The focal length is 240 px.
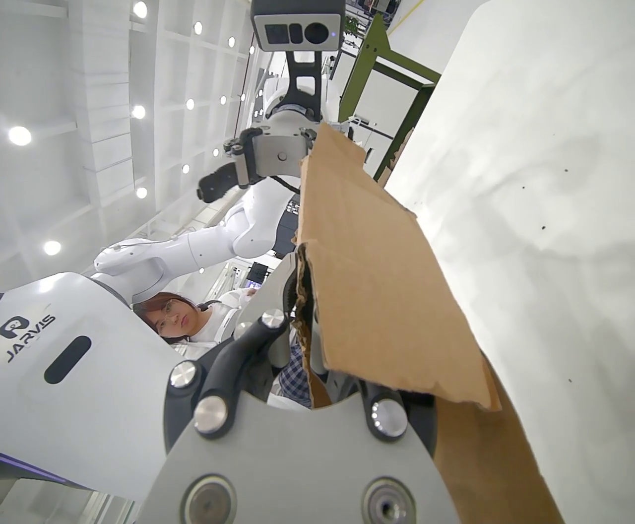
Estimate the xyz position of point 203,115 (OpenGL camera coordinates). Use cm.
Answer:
(-232.7, 285.0, -497.6)

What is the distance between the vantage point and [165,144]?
4324mm

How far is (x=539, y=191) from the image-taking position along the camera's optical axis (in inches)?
7.99

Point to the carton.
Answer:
(371, 279)

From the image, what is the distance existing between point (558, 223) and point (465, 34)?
45.7 cm

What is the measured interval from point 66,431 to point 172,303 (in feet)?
1.806

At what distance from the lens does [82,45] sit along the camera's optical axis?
254.4cm

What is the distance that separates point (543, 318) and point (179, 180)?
5.877 m

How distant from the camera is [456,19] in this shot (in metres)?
1.621

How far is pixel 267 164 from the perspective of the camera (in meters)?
0.221

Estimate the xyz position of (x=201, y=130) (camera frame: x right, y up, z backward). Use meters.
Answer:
(-2.396, 2.581, -5.071)

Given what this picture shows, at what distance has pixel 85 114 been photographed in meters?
2.932

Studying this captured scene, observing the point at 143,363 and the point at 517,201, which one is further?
the point at 143,363

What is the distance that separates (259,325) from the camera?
3.13 inches

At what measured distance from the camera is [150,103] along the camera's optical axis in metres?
3.718

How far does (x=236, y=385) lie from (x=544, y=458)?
0.725 feet

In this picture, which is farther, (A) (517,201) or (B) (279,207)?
(B) (279,207)

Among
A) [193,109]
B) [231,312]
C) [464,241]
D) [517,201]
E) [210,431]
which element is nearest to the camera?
[210,431]
